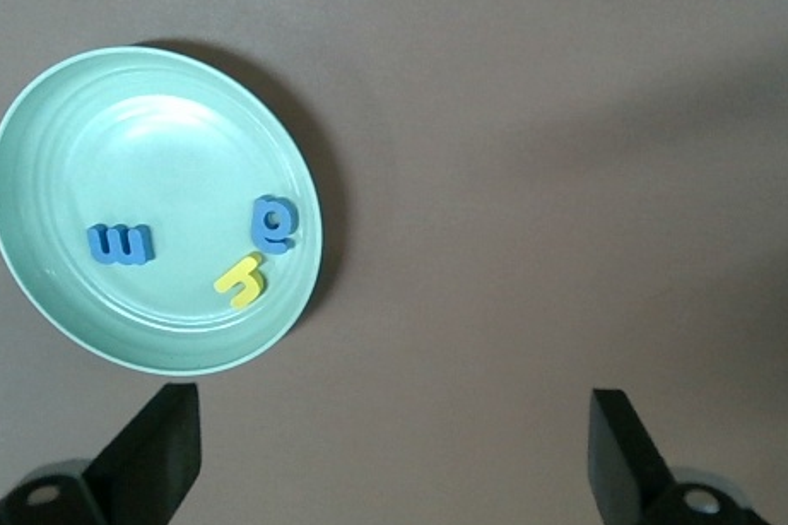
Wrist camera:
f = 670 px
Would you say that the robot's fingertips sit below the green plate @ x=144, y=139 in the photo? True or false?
true
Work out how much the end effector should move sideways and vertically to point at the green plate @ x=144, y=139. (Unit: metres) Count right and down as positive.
[-0.161, -0.061]
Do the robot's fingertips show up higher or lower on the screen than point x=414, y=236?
lower
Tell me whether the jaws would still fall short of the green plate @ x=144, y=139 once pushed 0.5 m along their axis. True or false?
false
